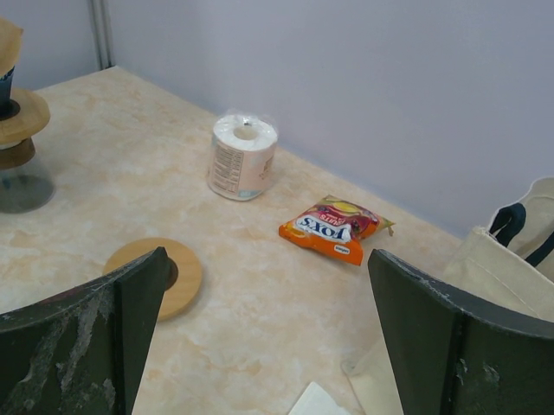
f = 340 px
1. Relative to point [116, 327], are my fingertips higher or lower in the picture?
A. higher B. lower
A
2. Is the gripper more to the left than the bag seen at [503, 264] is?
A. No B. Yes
B
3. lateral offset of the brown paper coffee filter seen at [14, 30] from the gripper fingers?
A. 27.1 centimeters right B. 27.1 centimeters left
B
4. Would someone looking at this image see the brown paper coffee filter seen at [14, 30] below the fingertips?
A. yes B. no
B
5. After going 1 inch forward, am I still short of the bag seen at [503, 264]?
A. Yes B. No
A
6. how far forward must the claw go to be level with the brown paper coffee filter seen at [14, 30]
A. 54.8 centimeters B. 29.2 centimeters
B
